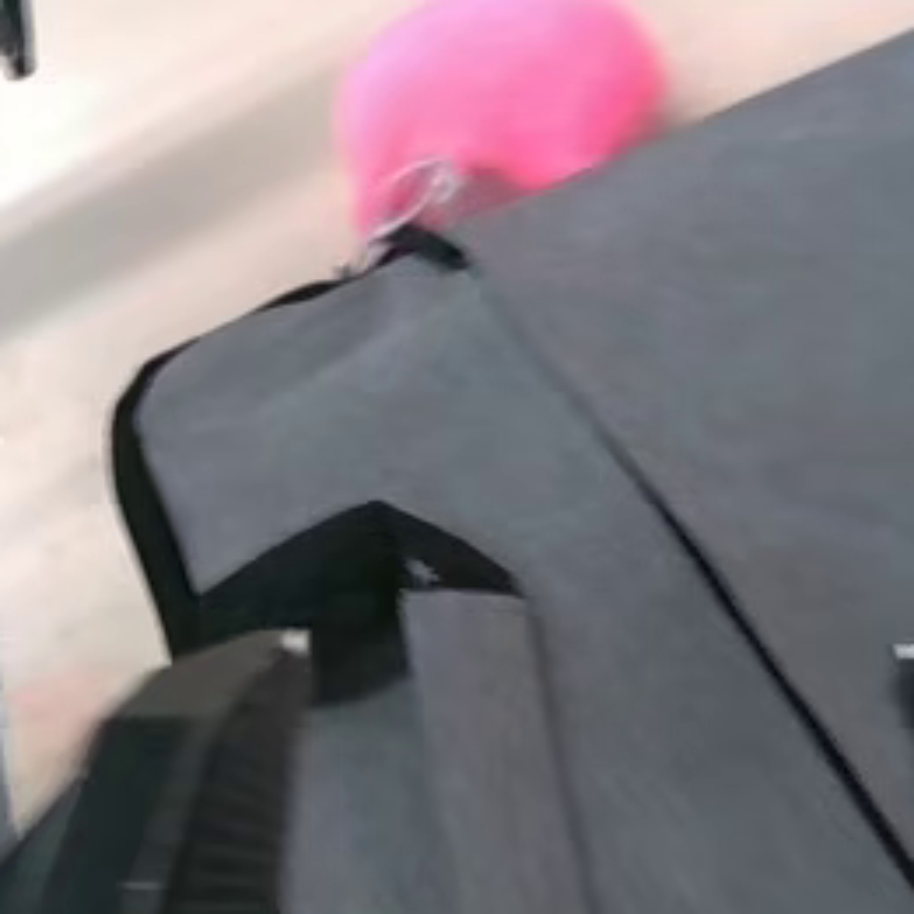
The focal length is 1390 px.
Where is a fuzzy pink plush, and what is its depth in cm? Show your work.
Pixel: (516, 85)
Endpoints: (338, 131), (653, 46)
Apparent span = sqrt((653 - 338)^2 + (131 - 46)^2) = 326 px
Physical span: about 8.8 cm
Depth = focal length * physical span / apparent span = 1390 * 8.8 / 326 = 37.5 cm
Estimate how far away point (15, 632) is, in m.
0.316
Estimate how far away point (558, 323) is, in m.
0.286
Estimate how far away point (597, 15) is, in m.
0.365
